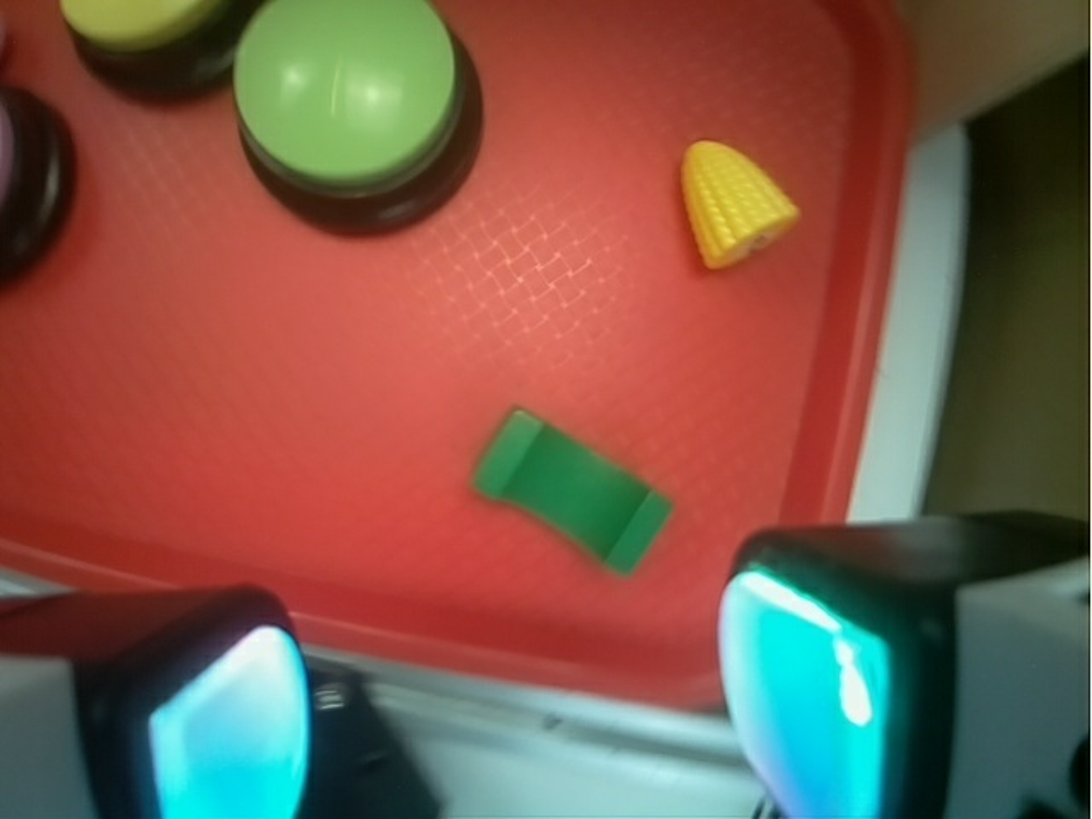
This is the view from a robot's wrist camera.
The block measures 3.0 cm across.
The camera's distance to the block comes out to 19.7 cm.
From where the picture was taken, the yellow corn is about 18.5 cm away.
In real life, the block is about 6.4 cm long.
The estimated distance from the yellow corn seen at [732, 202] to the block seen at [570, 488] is 11.1 cm.
